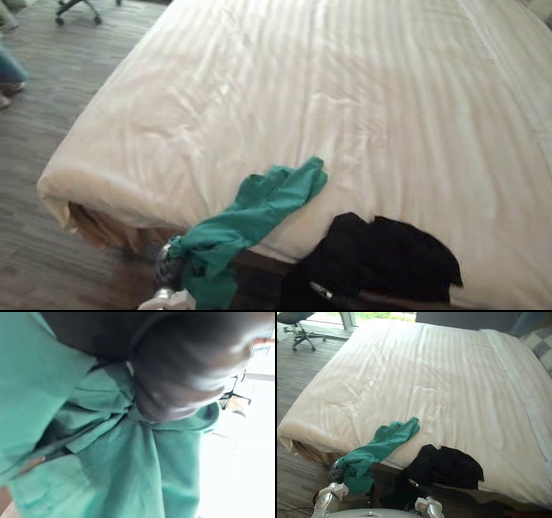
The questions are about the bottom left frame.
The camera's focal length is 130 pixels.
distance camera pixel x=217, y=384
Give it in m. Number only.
0.060
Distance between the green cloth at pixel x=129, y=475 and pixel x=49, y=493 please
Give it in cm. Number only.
4.5
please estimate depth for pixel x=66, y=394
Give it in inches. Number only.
2.9
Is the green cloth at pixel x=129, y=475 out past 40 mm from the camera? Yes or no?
yes
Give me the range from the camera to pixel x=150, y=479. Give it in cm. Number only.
8.6
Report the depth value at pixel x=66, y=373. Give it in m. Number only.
0.070
